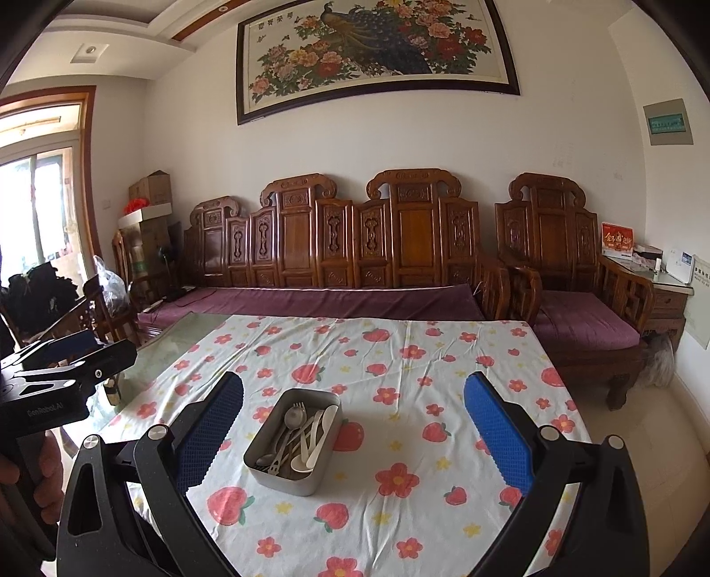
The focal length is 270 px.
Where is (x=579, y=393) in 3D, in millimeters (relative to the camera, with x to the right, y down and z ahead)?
(943, 393, 797)

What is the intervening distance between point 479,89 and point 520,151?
16.71 inches

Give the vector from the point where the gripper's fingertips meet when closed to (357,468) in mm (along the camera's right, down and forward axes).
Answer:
(6, 244, 265)

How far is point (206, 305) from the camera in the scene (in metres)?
1.484

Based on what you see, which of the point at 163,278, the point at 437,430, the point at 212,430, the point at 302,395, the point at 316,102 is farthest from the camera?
the point at 163,278

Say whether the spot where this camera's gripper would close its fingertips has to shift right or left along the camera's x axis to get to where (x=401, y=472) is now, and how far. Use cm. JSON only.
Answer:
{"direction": "right", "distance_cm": 7.7}

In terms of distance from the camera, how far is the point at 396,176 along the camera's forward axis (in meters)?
1.376

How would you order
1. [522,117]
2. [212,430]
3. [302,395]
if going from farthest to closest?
[522,117]
[302,395]
[212,430]

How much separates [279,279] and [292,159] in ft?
2.536

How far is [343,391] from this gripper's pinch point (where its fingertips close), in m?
0.486

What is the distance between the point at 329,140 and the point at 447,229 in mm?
863

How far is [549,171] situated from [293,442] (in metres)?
1.727

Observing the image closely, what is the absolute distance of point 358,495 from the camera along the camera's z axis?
34.3cm

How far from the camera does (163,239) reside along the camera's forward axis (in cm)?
176.2

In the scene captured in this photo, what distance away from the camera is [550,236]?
1197mm

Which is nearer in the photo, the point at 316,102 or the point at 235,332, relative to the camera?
the point at 235,332

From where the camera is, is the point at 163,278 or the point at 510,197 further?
the point at 163,278

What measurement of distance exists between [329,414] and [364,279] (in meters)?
1.092

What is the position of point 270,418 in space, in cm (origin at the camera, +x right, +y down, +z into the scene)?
(-15.3, 22.1, 45.7)

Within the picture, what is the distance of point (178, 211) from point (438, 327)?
2201mm

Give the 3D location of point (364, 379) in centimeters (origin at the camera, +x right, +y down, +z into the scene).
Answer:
(2.6, 18.6, 62.1)

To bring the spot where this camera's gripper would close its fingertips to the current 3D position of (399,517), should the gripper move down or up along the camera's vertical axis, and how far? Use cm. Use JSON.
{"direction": "down", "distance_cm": 27.8}

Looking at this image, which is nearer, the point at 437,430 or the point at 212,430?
the point at 212,430

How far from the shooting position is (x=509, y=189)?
4.129 feet

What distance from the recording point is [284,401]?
510 millimetres

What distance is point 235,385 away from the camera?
0.357 ft

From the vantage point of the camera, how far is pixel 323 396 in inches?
20.34
